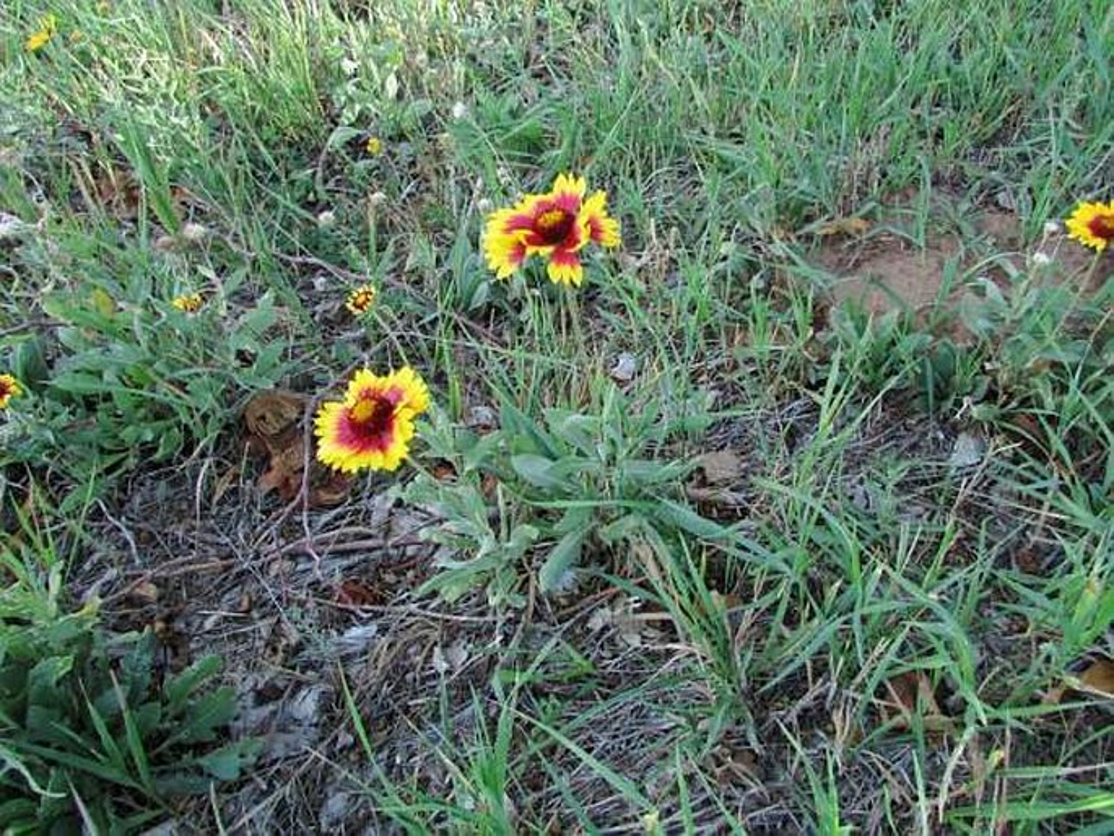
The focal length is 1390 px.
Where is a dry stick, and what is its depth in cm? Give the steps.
Location: (342, 547)
Edges: (264, 555), (425, 542)
Apparent span = sqrt((425 - 264)^2 + (555 - 542)^2) = 162 px
Actual span: about 8.5 cm
Distance from the camera = focal length * actual span / apparent span = 1390 * 8.5 / 162 = 72.9 cm
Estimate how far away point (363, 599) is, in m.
0.707
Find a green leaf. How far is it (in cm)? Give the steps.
Location: (690, 521)
Edges: (656, 508), (729, 537)
Apparent span = sqrt((729 - 656)^2 + (537 - 508)^2) = 79 px
Actual span: about 3.8 cm
Distance from the camera = focal length * actual span / apparent span = 1390 * 3.8 / 79 = 66.9 cm
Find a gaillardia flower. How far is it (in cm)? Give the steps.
Location: (550, 231)
Edges: (483, 251), (607, 213)
Apparent span = sqrt((607 - 483)^2 + (251 - 213)^2) = 130 px
Actual span: about 6.6 cm
Distance from the camera = focal length * actual span / apparent span = 1390 * 6.6 / 130 = 70.6 cm
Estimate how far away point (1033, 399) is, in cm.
71.4
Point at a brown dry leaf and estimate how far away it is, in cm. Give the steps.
Location: (288, 449)
Edges: (256, 396), (321, 506)
Apparent span = sqrt((321 - 256)^2 + (506 - 396)^2) = 128 px
Actual span: about 7.1 cm
Distance from the camera = focal length * actual span / apparent span = 1390 * 7.1 / 128 = 77.1 cm
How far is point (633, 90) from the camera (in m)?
0.902
